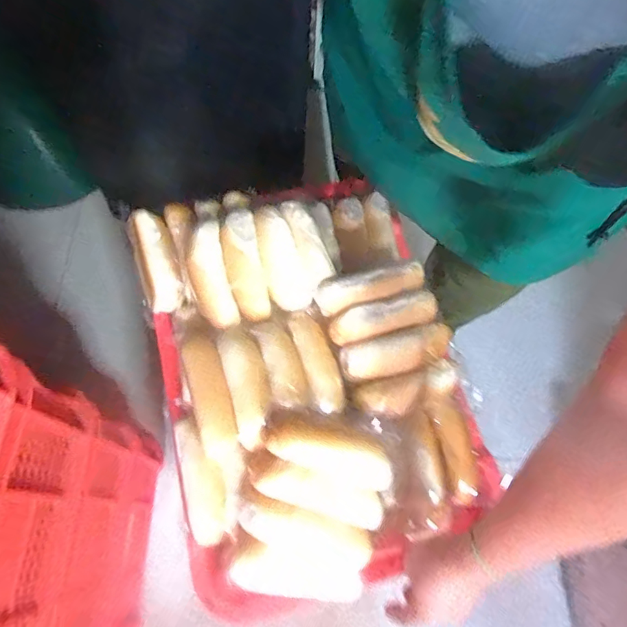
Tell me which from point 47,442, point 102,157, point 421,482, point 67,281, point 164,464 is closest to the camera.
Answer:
point 47,442

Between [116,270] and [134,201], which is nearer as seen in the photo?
[134,201]

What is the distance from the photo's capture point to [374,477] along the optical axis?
49.1 cm

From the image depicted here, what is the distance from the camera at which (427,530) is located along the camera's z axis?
0.56 m

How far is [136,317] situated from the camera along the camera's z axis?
3.409ft

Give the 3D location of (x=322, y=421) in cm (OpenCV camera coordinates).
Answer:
(1.0, 11.3, 49.5)

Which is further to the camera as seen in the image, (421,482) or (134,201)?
(134,201)

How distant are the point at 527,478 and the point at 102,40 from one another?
711mm

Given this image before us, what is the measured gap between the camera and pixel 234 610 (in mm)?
500

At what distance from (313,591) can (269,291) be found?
0.32 metres

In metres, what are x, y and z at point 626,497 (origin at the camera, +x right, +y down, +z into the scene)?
(0.171, 0.101, 0.260)

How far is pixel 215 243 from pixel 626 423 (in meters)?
0.46

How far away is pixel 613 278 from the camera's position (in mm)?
914

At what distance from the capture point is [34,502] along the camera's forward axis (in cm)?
46.2

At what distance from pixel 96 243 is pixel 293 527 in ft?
2.69

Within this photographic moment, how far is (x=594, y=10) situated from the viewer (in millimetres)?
186

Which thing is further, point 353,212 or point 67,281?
point 67,281

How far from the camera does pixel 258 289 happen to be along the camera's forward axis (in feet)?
1.86

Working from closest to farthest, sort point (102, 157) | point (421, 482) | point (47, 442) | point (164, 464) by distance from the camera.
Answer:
point (47, 442) → point (421, 482) → point (102, 157) → point (164, 464)

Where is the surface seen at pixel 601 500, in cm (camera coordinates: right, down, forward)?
(16.4, 10.6, 27.0)

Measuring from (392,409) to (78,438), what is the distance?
353 mm

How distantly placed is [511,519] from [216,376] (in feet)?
1.06

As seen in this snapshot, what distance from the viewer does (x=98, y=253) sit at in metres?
1.05
